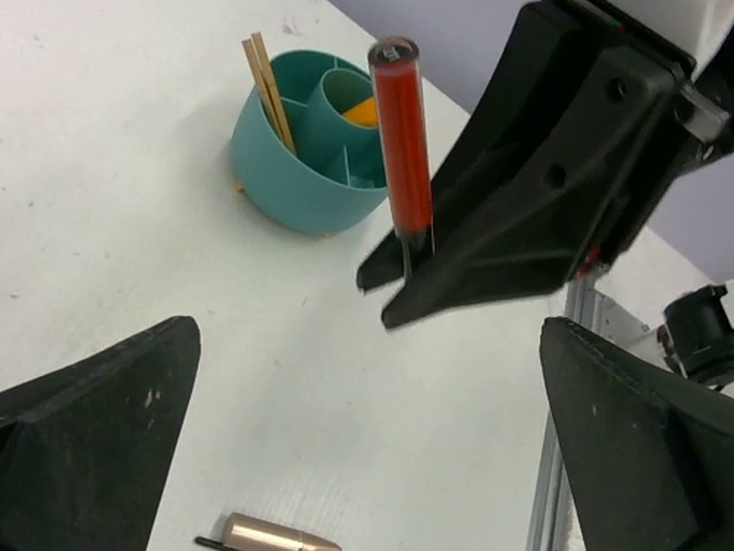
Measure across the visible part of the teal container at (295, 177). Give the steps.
True size ≈ 16.0 cm
Edges: (290, 50), (317, 233)
Apparent size = √((317 - 290)² + (233 - 50)²) = 185 px
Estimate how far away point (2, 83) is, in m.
0.437
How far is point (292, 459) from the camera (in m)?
0.420
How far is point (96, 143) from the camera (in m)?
0.456
